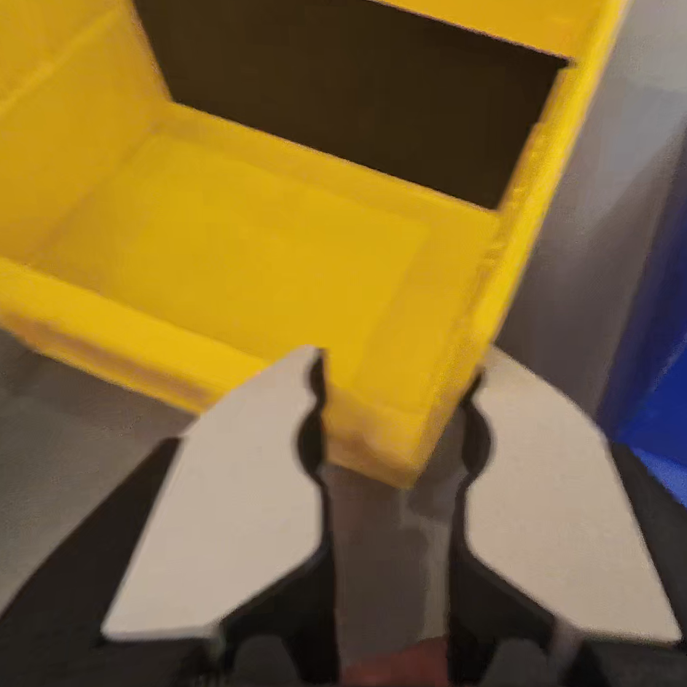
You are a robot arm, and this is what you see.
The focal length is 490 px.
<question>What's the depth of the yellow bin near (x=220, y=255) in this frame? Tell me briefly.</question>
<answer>It's 23.6 cm away.</answer>
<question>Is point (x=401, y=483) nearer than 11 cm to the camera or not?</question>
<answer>no</answer>
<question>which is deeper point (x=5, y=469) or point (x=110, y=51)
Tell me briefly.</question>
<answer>Probably point (x=110, y=51).</answer>
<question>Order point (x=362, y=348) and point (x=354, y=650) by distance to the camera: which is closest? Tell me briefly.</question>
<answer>Pretty sure it's point (x=354, y=650).</answer>
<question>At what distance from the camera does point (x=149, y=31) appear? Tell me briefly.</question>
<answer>Roughly 25.2 cm from the viewpoint.</answer>
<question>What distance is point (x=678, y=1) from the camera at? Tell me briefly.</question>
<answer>The depth is 33.8 cm.</answer>
